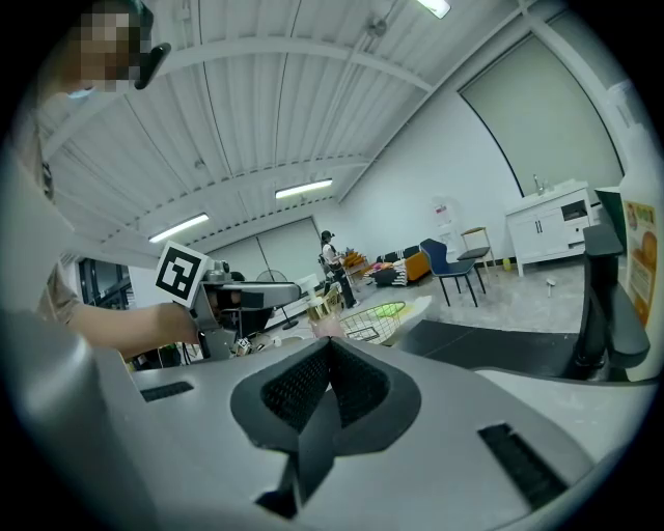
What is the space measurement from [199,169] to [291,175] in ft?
4.758

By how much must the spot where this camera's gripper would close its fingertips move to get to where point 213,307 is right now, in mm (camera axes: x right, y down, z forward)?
(-140, 3, 59)

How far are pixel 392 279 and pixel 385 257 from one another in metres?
1.033

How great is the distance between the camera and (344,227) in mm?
4798

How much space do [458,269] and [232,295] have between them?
1971 millimetres

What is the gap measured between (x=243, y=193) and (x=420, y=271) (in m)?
3.674

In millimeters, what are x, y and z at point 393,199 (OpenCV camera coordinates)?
(1339, -1340, 3094)

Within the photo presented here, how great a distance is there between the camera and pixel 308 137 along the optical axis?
202.1cm

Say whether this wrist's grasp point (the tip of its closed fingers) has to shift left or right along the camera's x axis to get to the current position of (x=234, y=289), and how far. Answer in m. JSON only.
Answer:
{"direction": "left", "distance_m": 0.111}

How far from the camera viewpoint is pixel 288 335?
3.042 metres

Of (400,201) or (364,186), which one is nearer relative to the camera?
(400,201)

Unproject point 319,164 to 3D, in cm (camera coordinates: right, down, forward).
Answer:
(-22.1, -182.3, 264.2)

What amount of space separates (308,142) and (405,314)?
2738 millimetres

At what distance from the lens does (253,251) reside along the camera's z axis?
4096mm

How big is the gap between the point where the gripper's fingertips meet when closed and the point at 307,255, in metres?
4.505

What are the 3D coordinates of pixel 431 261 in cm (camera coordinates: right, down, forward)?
(113.1, -0.6, 160.2)

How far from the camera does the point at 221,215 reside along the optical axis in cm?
301.6

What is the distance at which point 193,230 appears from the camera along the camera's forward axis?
2.924 metres

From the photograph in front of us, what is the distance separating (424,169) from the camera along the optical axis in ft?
7.356

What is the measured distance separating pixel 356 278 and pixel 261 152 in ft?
12.400

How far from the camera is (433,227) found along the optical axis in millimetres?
2538

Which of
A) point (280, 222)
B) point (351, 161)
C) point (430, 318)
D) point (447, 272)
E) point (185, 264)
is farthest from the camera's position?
point (280, 222)

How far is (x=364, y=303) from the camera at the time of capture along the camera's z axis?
2.911 meters

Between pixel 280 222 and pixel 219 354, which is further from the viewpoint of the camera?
pixel 280 222

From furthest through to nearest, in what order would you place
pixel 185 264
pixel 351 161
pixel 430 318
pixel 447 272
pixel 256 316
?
pixel 351 161
pixel 447 272
pixel 430 318
pixel 256 316
pixel 185 264

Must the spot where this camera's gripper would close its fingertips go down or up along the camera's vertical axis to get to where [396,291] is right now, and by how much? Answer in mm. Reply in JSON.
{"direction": "down", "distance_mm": 497}

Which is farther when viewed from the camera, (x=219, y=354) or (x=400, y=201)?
(x=400, y=201)
